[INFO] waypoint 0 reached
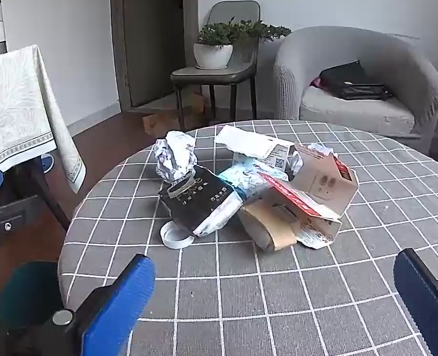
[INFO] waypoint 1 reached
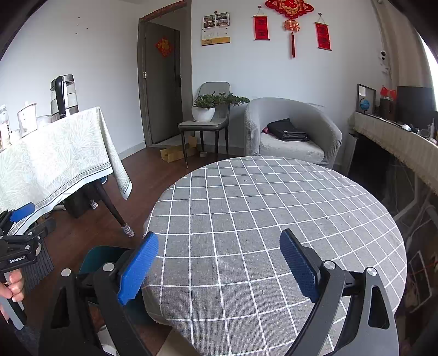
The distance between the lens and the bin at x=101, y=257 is 472 mm.
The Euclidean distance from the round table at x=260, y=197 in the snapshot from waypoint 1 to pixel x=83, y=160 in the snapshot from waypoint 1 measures 641 mm.
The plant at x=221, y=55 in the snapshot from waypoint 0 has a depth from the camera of 1519 mm.
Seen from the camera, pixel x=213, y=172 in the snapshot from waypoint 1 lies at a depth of 386 mm.
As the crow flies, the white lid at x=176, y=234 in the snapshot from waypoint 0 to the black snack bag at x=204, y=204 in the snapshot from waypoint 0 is 43 mm.
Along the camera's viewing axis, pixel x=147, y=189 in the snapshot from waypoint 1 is 1319 mm out.
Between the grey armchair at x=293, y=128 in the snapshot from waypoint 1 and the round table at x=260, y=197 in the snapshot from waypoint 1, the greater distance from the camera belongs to the grey armchair.
